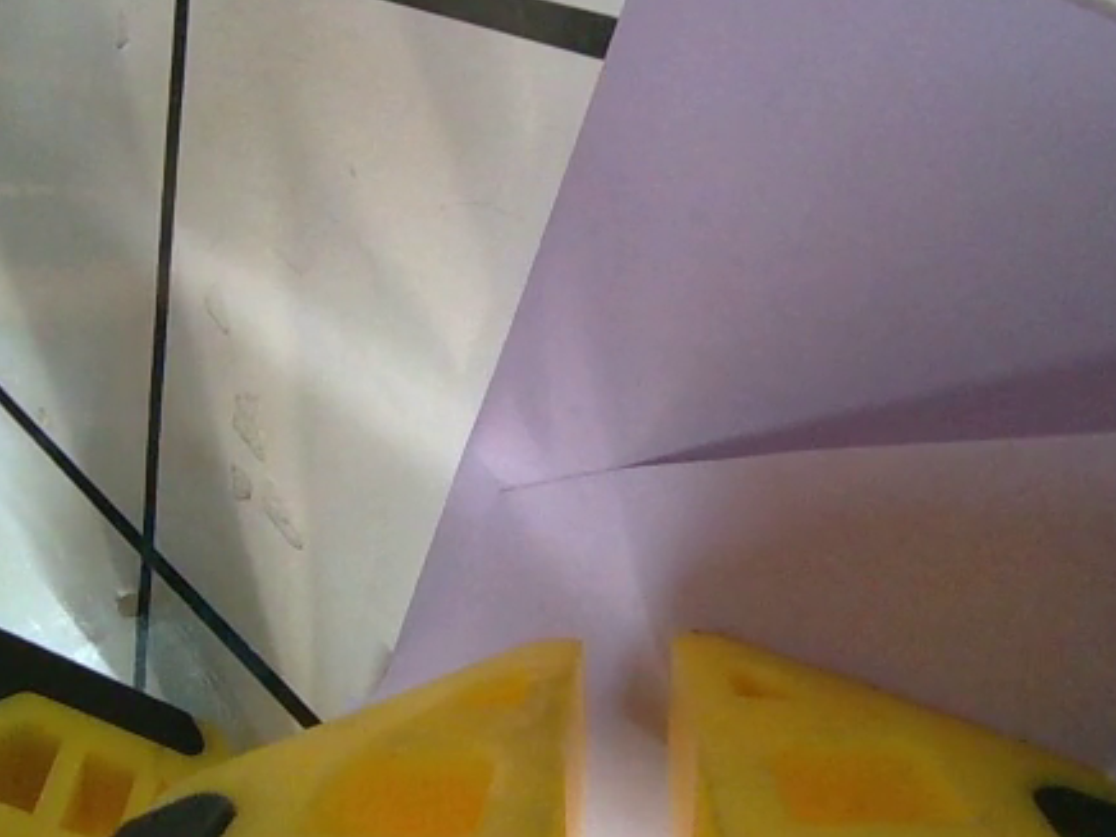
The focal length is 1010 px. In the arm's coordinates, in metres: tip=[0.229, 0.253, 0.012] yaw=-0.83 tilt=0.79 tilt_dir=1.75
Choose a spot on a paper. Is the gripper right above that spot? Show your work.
Paper: at (940, 257)
Where the gripper would land: (661, 670)
Error right in the picture: about 0.028 m
Error up in the picture: about 0.039 m
Picture right, in the arm's axes = (cos(yaw), sin(yaw)) = (cos(-0.83), sin(-0.83)) = (0.675, -0.738)
Picture up, in the arm's axes = (-sin(yaw), cos(yaw)) = (0.738, 0.675)
Move = error right * picture right + error up * picture up = 0.028 * (0.675, -0.738) + 0.039 * (0.738, 0.675) = (0.048, 0.006) m
New position = tip + move = (0.229, 0.253) + (0.048, 0.006) = (0.277, 0.259) m
Distance to move = sqrt(0.048^2 + 0.006^2) = 0.048 m
Lined up (within 0.02 m)? 0.048 >= 0.02, so no
